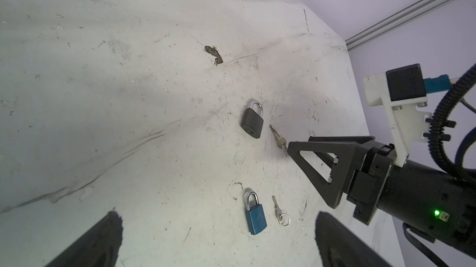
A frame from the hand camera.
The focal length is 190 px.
Could you tell me how far to the left or right the silver key seen at <280, 140> is from the fingers?
9.9 cm right to line up with the silver key seen at <280, 140>.
whats the distance to the padlock seen at <253, 213> from the gripper fingers
The padlock seen at <253, 213> is 15.3 cm away.
How far forward is the silver key seen at <280, 140>, measured from the fingertips along where the gripper points?
Roughly 19.7 cm.
